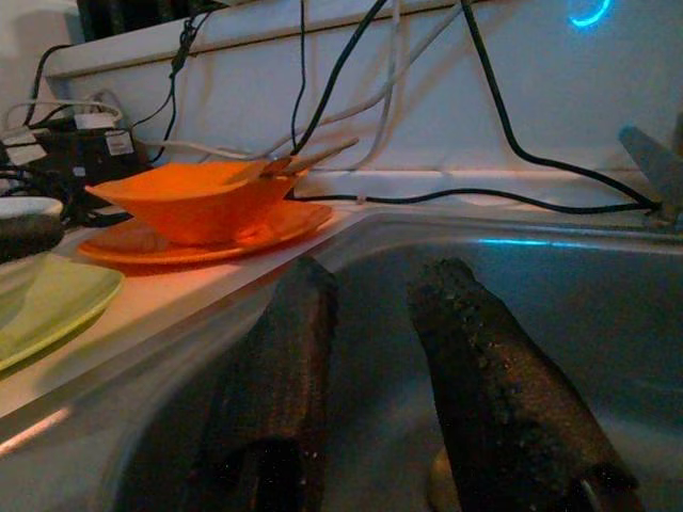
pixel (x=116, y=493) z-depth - 15 centimeters
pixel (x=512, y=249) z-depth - 35 centimeters
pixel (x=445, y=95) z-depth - 43 centimeters
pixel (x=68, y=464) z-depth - 15 centimeters
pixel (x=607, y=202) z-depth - 38 centimeters
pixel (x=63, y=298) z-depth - 27 centimeters
